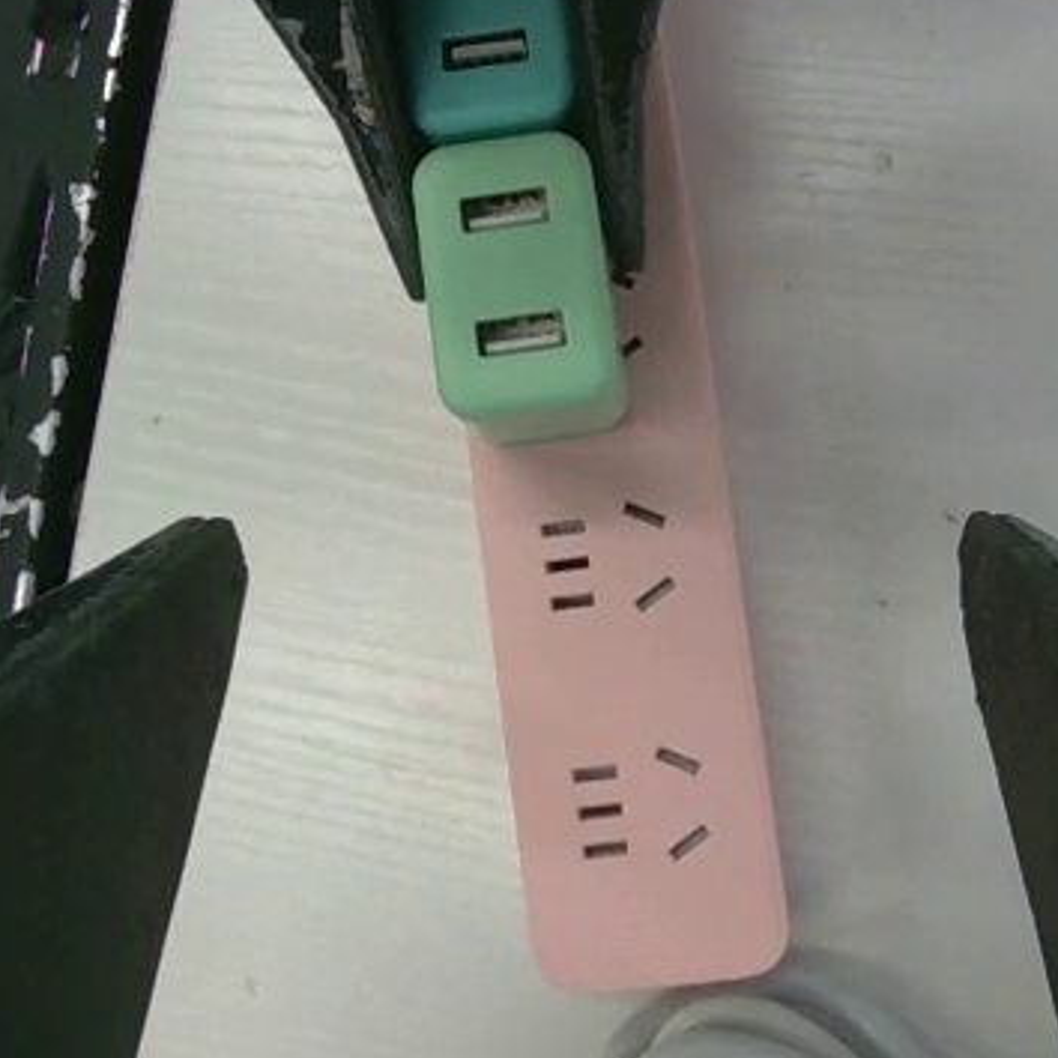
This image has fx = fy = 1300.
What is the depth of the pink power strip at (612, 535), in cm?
22.1
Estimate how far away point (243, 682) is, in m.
0.257
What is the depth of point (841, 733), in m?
0.243
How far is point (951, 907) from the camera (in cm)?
23.8
